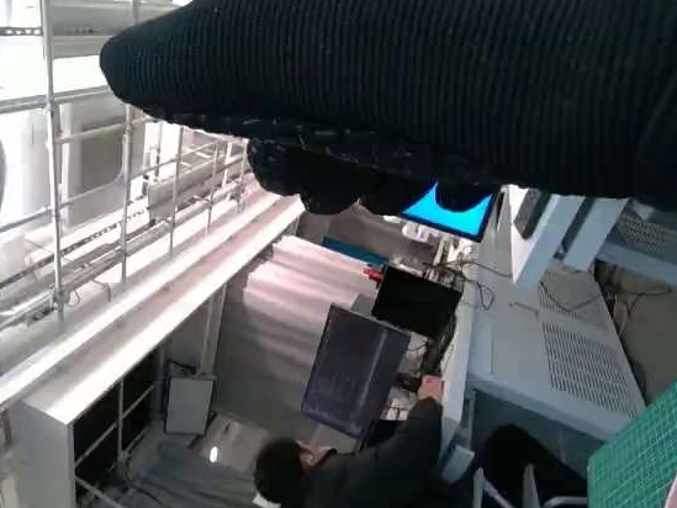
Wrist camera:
Is it the case that the point at (426, 469) is closer to the camera than the point at (184, 42)? True or false?
False
Work out how far the point at (190, 38) is from the camera's viewpoint. In metres, please.
Around 0.071 metres
Looking at this photo, what's the depth of the person @ (355, 477)? In metres, please.
Around 1.203 metres
Measure how far the point at (190, 38) and the person @ (355, 477) are from each other. In metres, please.
Around 1.273 metres
